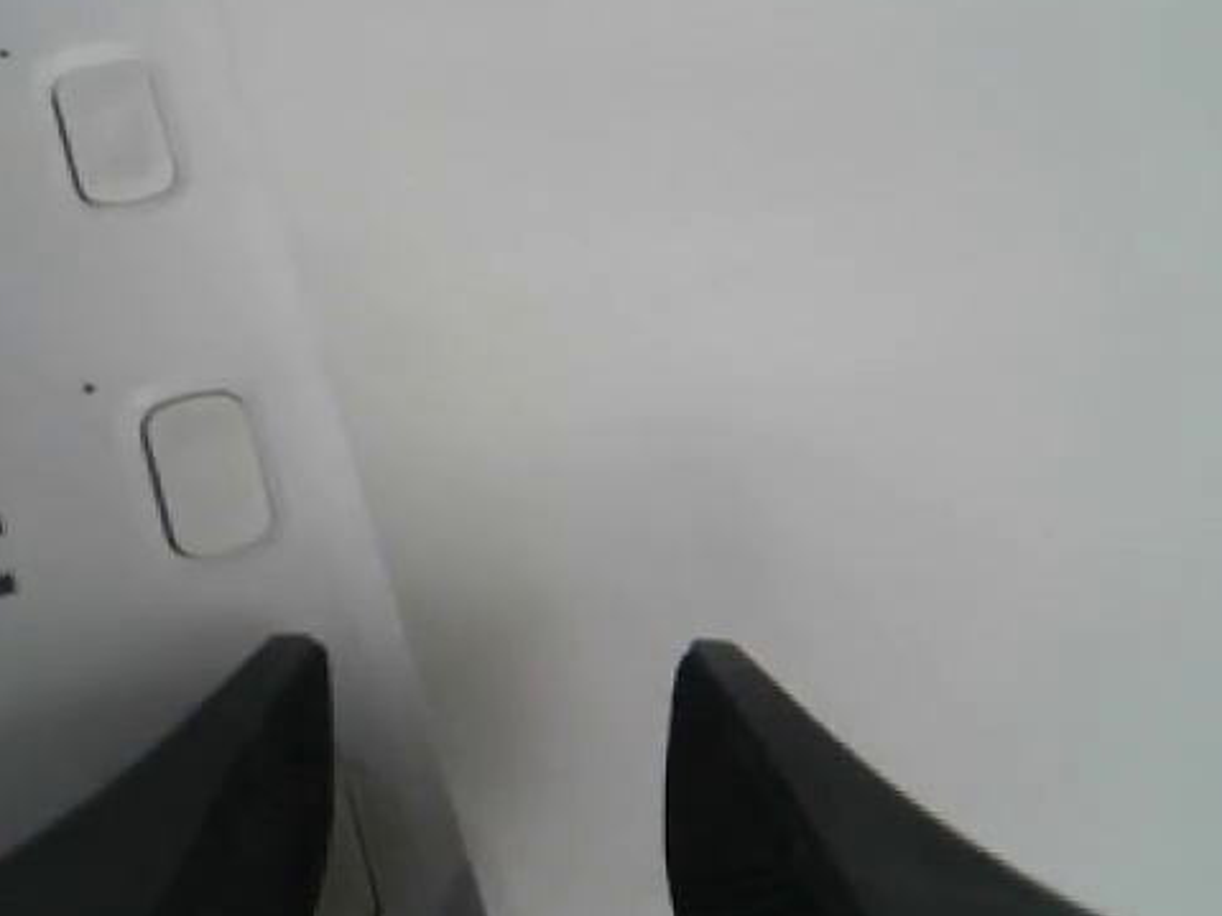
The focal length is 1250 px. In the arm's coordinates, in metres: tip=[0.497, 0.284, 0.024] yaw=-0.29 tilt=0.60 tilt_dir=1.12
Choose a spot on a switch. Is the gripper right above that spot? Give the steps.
Switch: pixel (348, 866)
Spot straight below the gripper: (456, 784)
Gap right in the picture ≈ -0.014 m
Gap up in the picture ≈ -0.008 m
Picture right, in the arm's axes = (cos(yaw), sin(yaw)) = (cos(-0.29), sin(-0.29)) = (0.958, -0.286)
Picture up, in the arm's axes = (-sin(yaw), cos(yaw)) = (0.286, 0.958)
Move = gap right · picture right + gap up · picture up = -0.014 · (0.958, -0.286) + (-0.008) · (0.286, 0.958) = (-0.016, -0.004) m
New position = tip + move = (0.497, 0.284) + (-0.016, -0.004) = (0.481, 0.280) m
Distance to move = √((-0.016)² + (-0.004)²) = 0.016 m
Lined up (within 0.02 m)? 0.016 < 0.02, so yes
